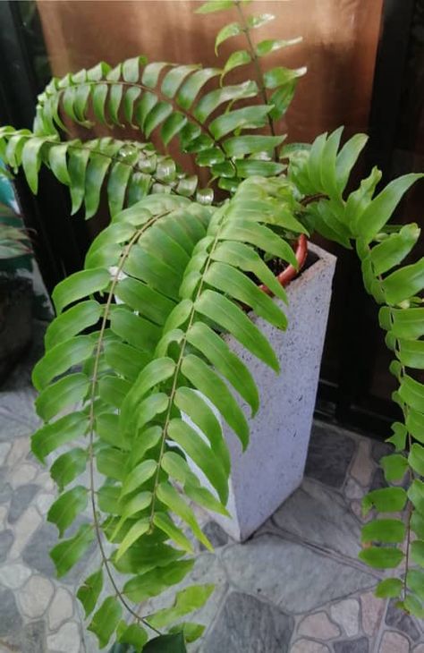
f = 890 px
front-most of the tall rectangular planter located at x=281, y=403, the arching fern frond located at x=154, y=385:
The arching fern frond.
